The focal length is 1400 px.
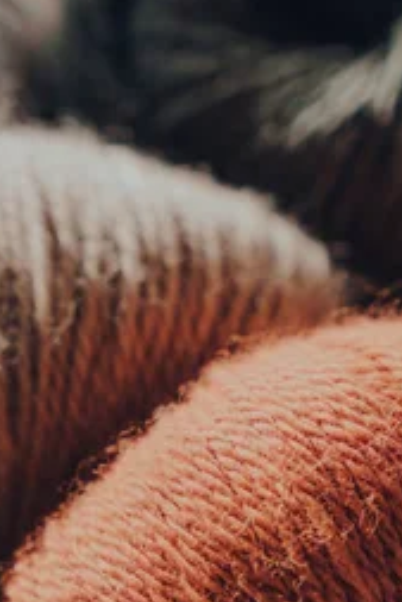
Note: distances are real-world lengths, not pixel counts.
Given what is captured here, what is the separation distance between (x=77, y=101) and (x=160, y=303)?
102 millimetres

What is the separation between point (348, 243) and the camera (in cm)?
33

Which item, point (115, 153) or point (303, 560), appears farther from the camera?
point (115, 153)

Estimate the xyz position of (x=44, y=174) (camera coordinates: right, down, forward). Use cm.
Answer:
(-3, -3, 29)

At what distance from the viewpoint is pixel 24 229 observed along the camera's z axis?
0.92ft

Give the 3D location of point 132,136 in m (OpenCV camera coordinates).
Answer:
(-0.02, -0.04, 0.35)

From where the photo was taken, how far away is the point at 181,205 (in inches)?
11.6

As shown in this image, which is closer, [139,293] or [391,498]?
[391,498]

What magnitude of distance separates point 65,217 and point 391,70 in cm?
9

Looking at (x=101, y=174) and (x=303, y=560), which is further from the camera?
(x=101, y=174)

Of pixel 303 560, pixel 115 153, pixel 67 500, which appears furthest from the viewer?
pixel 115 153

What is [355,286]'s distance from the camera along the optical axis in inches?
12.2

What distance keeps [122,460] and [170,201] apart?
0.07 metres

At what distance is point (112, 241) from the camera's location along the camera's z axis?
28cm

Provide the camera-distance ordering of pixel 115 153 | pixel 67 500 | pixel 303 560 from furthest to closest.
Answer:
pixel 115 153
pixel 67 500
pixel 303 560

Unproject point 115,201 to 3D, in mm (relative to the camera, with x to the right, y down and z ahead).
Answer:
(-17, -20, 290)

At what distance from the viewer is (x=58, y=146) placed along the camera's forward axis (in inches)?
12.1

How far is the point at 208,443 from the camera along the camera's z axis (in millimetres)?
232

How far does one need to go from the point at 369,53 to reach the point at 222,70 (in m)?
0.03

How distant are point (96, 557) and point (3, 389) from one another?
48 millimetres

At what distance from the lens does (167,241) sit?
284 mm

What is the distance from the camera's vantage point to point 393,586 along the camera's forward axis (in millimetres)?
219
